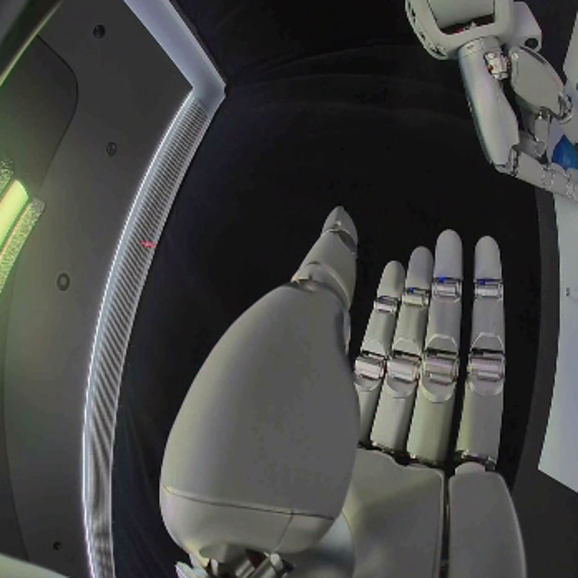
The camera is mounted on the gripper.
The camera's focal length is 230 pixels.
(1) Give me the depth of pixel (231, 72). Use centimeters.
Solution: Close to 133.1 centimeters.
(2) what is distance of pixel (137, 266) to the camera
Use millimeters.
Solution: Estimated at 1084 millimeters.
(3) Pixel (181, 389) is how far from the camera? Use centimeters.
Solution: The camera is 79.0 centimeters from pixel (181, 389).
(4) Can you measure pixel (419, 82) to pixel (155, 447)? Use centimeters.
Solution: 168.7 centimeters
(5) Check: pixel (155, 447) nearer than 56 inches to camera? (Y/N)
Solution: Y
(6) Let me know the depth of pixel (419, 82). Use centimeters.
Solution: 74.3 centimeters or so.
